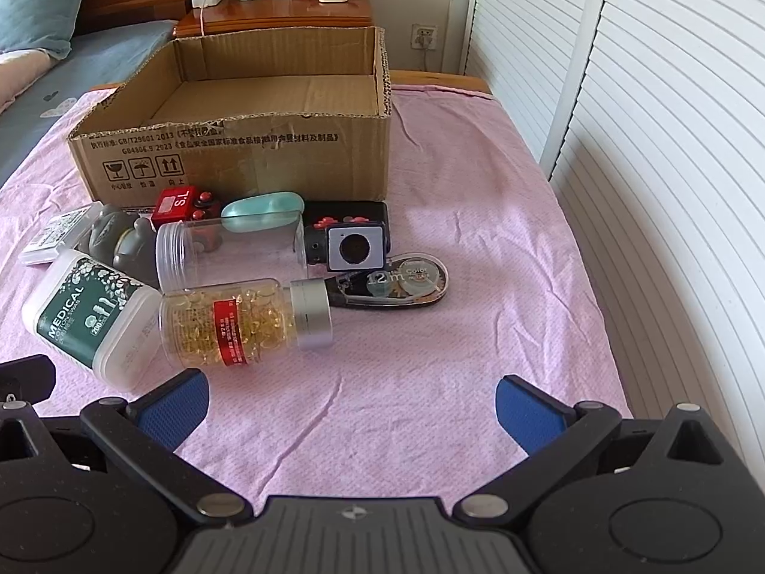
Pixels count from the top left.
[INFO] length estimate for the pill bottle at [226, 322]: 9.0cm.
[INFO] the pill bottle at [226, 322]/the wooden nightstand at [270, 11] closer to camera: The pill bottle.
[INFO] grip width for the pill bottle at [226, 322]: 4.4cm.
